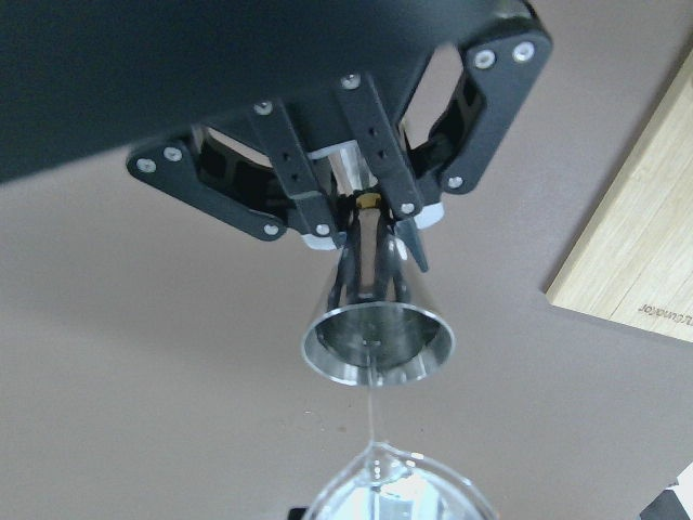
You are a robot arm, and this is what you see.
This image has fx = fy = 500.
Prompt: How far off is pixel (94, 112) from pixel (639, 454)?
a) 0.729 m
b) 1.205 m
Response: a

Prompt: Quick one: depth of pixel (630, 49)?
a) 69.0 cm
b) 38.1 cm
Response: b

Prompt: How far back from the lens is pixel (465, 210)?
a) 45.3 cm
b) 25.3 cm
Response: a

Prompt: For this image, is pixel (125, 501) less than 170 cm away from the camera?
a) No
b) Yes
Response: b

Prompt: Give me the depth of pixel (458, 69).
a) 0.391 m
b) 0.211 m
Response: a

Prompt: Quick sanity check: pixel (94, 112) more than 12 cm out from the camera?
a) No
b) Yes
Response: a

